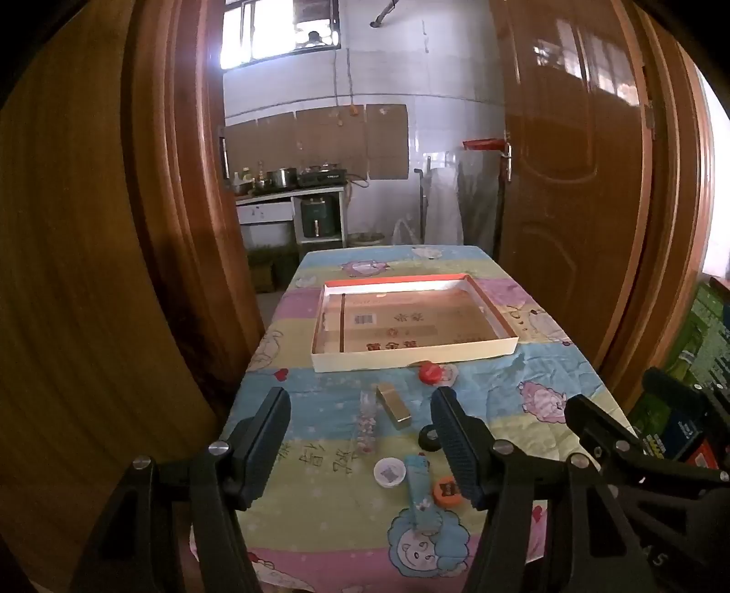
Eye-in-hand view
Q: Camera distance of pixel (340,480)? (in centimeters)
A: Pixel (340,480) sits about 24.5 cm away.
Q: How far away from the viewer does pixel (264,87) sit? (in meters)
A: It's roughly 1.643 m from the lens.
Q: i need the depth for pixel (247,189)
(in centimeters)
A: Somewhere near 171.8 cm.
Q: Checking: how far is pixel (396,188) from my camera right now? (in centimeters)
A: 211.4 cm or so.
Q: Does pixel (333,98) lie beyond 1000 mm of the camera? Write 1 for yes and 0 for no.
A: 1
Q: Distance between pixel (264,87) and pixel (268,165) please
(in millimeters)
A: Somewhere around 749 mm.
